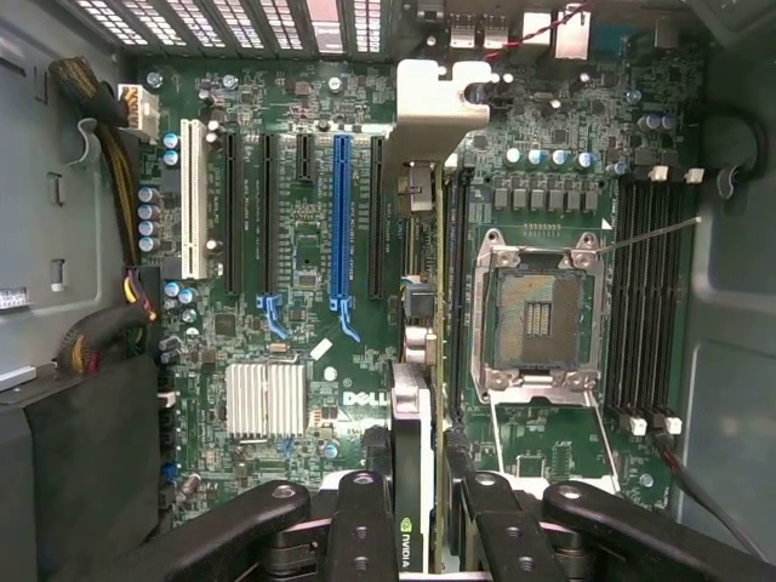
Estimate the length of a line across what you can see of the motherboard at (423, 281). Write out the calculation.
Physical span ≈ 30.4 cm
Edge pixels: (163, 288), (687, 274)
Apparent span = √((687 - 163)² + (288 - 274)²) = 524 px
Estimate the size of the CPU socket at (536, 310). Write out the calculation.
Physical span ≈ 8.7 cm
Edge pixels: (535, 398), (538, 248)
Apparent span = √((538 - 535)² + (398 - 248)²) = 150 px
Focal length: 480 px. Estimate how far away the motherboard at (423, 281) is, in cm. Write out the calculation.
Distance from the camera = focal length × physical span / apparent span = 480 × 30.4 / 524 = 27.8 cm
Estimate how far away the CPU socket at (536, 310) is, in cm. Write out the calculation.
Distance from the camera = focal length × physical span / apparent span = 480 × 8.7 / 150 = 27.8 cm
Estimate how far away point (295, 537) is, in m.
0.10
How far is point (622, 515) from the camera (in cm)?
9.3
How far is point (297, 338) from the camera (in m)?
0.28
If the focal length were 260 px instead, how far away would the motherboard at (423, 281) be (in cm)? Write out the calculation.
Distance from the camera = focal length × physical span / apparent span = 260 × 30.4 / 524 = 15.1 cm
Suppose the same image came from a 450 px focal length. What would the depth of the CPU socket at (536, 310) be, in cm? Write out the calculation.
Distance from the camera = focal length × physical span / apparent span = 450 × 8.7 / 150 = 26.1 cm
